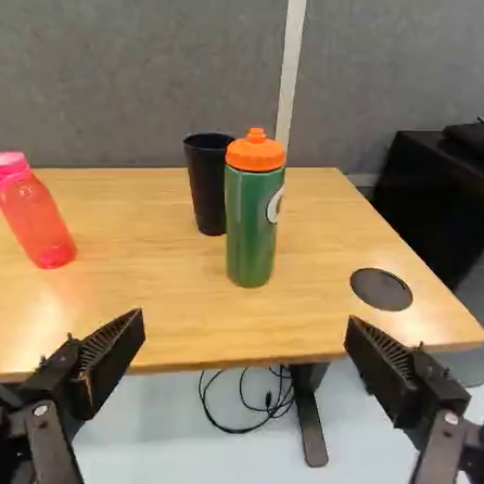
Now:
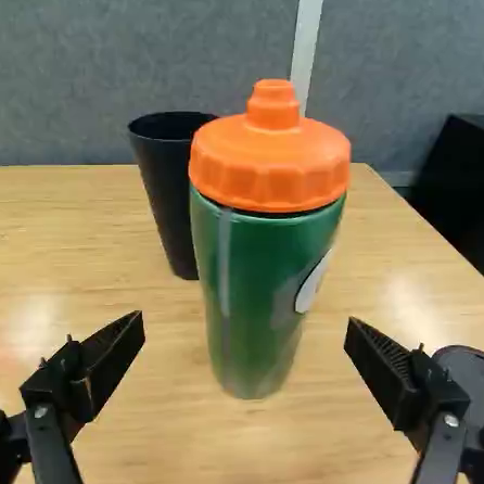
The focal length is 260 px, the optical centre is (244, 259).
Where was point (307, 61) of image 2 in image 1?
[290, 95]
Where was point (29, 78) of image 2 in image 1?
[92, 106]
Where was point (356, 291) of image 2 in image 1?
[316, 243]
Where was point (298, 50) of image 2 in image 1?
[283, 88]
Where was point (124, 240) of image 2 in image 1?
[165, 215]
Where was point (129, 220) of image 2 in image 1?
[166, 204]
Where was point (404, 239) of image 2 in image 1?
[354, 216]
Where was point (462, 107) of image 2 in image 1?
[407, 126]
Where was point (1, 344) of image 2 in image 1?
[102, 265]
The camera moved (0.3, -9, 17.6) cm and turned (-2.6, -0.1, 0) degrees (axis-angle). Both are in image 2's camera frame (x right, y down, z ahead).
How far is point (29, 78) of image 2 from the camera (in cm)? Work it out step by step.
Match in image 1: (92, 106)
Lens distortion: too large to triangulate
Estimated depth ≈ 45.6 cm
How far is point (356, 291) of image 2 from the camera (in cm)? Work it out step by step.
Match in image 1: (316, 243)
Lens distortion: small
Without the rotation = (316, 243) rotated by (2.6, 0.1, 0) degrees = (317, 231)
Parallax in y = 231 - 291 = -60 px
Pixels from centre = 231 - 259 = -28 px
Depth = (focal length · move down - pixels from centre · move ahead) / parallax = (260 · (-9) - (-28) · 17.6) / (-60) = (-2340 - (-492.8)) / (-60) = -1847.2 / (-60) = 30.8 cm
